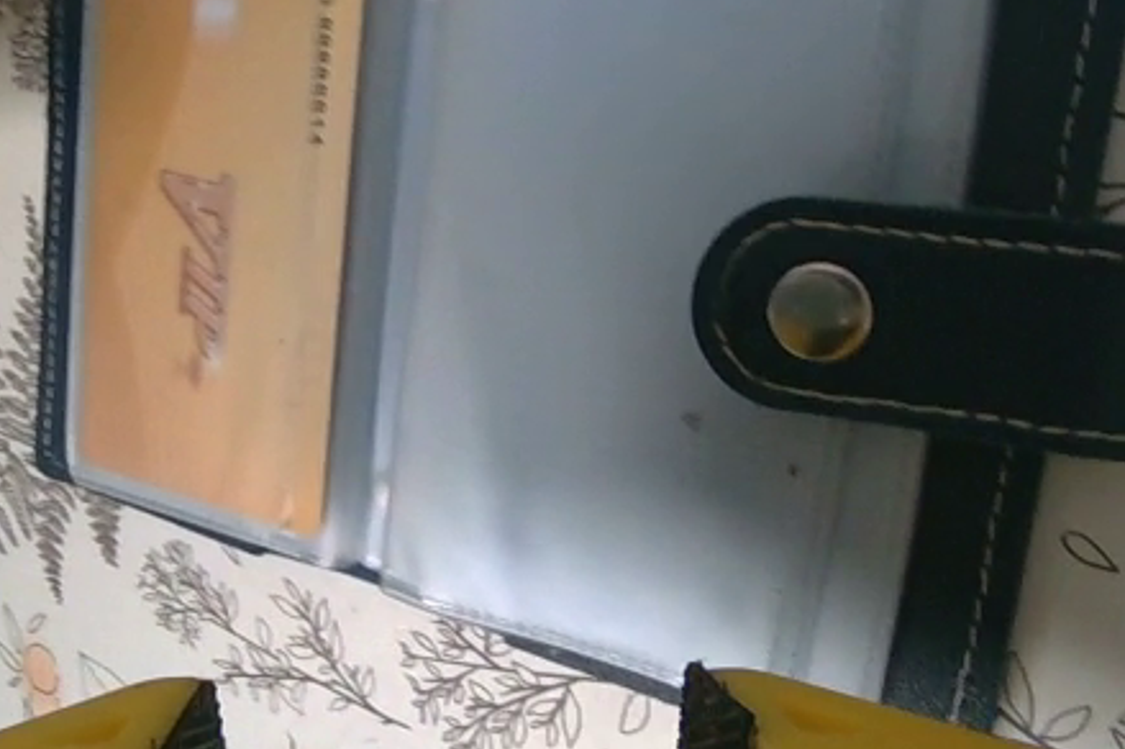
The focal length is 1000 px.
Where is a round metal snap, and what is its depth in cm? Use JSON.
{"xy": [818, 316], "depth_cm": 10.0}
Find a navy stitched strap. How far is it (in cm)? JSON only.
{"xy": [998, 329], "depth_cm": 9.5}
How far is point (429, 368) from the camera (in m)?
0.14
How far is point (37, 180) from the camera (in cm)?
19.0
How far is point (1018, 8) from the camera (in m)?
0.10
